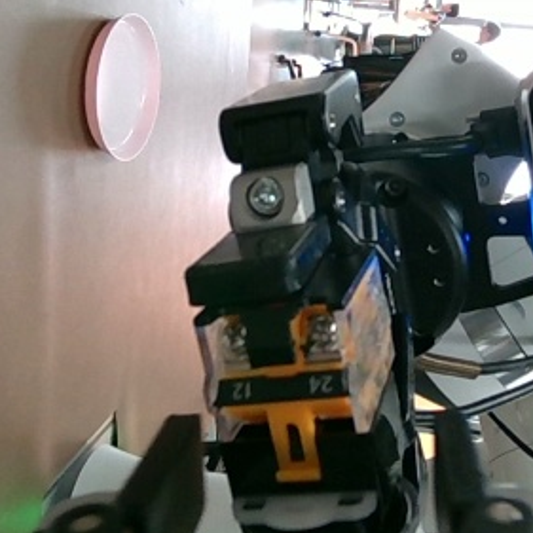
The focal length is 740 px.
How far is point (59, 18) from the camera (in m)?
0.733
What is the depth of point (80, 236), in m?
0.829
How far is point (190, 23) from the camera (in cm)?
107.3
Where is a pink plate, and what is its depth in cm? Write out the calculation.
Location: (122, 69)
Endpoints: (123, 18), (123, 160)
Size in the image = 160 - 18 = 142 px
True size ≈ 16.6 cm
Depth = focal length × true size / size in the image = 740 × 16.6 / 142 = 86.5 cm
